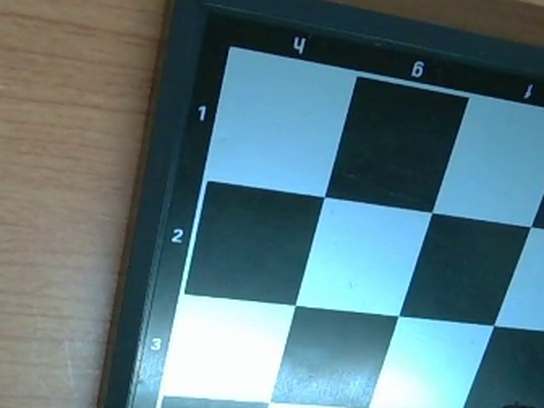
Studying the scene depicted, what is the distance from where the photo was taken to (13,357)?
17.4cm

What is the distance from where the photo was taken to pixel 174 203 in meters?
0.157

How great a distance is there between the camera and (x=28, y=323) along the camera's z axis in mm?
172

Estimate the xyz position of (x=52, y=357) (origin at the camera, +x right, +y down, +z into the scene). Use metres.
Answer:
(-0.064, 0.045, 0.178)

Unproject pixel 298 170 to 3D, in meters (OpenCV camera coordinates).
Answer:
(0.006, -0.008, 0.163)

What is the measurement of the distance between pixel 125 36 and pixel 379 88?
6.5 cm

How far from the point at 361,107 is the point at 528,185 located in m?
0.055

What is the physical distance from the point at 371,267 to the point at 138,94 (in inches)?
3.09

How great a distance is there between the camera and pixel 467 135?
0.568ft

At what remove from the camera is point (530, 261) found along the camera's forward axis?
19.2 cm

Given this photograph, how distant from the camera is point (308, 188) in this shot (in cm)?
16.5

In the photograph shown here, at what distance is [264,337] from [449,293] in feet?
0.180

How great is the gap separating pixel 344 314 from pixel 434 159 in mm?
49

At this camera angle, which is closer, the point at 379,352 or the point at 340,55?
the point at 340,55

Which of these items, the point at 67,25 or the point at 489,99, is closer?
the point at 67,25

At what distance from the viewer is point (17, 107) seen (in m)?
0.154

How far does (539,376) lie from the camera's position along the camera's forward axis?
20.8cm

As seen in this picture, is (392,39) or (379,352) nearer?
(392,39)

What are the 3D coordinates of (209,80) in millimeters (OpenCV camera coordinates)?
(-15, -29, 149)

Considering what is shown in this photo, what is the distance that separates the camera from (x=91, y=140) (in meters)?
0.162

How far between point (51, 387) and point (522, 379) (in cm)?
14.5
